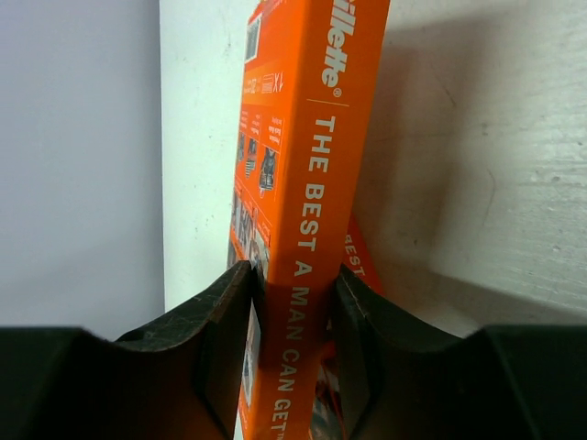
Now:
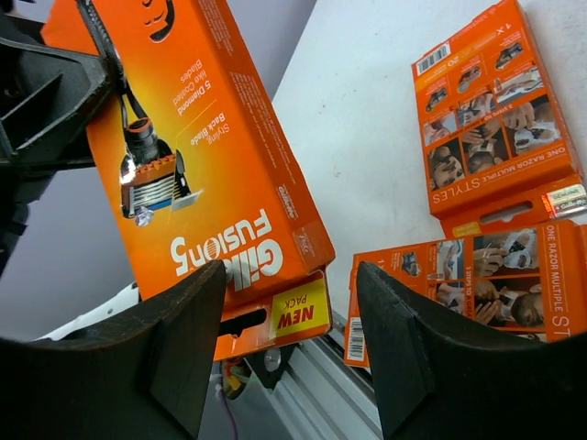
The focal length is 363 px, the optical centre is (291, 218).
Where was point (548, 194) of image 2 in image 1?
out of view
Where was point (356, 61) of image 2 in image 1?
[203, 167]
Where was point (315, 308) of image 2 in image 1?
moved
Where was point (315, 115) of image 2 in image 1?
[192, 234]
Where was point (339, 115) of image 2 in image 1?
[208, 242]
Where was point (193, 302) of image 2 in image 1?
on the gripper
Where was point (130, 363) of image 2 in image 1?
on the gripper
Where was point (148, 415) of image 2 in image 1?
on the gripper
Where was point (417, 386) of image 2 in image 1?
on the gripper
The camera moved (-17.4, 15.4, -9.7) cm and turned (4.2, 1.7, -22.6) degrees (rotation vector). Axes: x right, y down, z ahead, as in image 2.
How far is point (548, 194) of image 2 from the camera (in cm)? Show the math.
Same point in image 1: out of view, so can't triangulate
Depth ≈ 23.5 cm
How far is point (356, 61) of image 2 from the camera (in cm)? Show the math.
Same point in image 1: (203, 167)
Lens distortion: small
Corrected for the turn = (203, 167) rotated by (-4.2, -1.7, 22.6) degrees = (214, 161)
Disparity in x = 214 - 356 = -142 px
Pixels from centre = 214 - 291 = -77 px
Depth = (focal length × move right - pixels from centre × move ahead) / disparity = (363 × (-17.4) - (-77) × (-9.7)) / (-142) = (-6316.2 - 746.9) / (-142) = -7063.1 / (-142) = 49.7 cm
